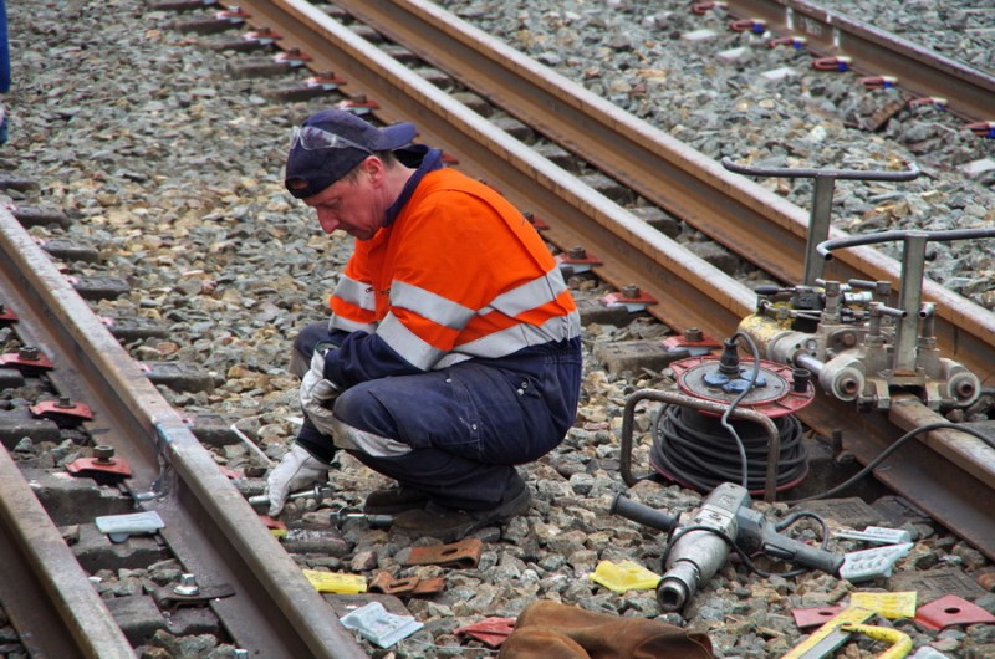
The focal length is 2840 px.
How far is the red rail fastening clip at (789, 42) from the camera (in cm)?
1789.1
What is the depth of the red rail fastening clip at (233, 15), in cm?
1946.9
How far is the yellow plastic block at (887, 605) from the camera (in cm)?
780.1
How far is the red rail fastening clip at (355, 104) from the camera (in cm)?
1678.1
